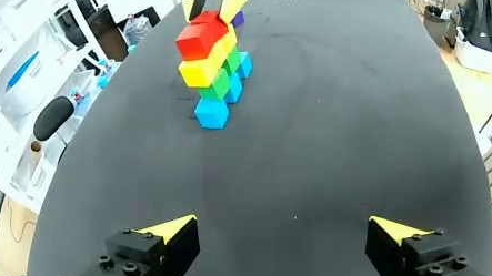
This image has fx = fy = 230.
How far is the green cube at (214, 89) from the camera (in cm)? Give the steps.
Real size ≈ 3.7 cm
Opposite edges: (205, 98), (227, 78)
Size in pixels = √((227 - 205)² + (98 - 78)²) = 30 px
Distance = focal length × real size / size in pixels = 230 × 3.7 / 30 = 28.4 cm
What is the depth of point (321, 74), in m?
0.331
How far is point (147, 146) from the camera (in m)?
0.291
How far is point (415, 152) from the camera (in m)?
0.241
